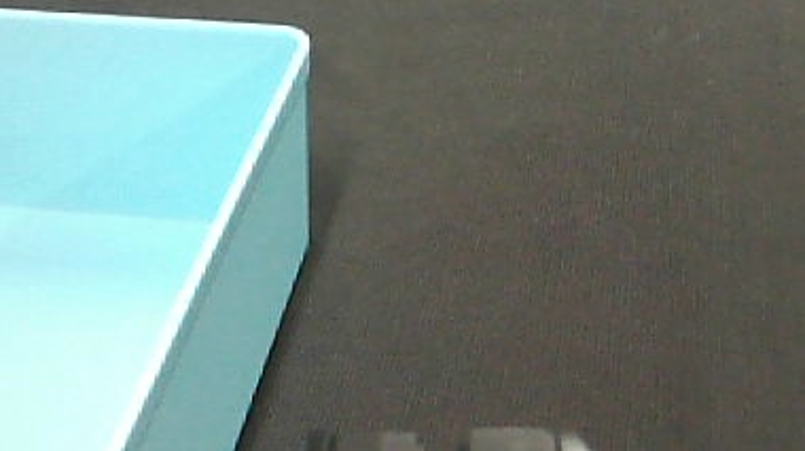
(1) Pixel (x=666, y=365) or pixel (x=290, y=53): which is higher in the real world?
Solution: Pixel (x=290, y=53)
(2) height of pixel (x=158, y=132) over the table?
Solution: 0.053 m
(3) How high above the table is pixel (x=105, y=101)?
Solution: 0.067 m
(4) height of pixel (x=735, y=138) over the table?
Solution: 0.000 m
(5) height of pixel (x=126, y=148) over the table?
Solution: 0.044 m
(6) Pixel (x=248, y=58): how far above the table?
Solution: 0.090 m
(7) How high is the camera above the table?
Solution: 0.308 m
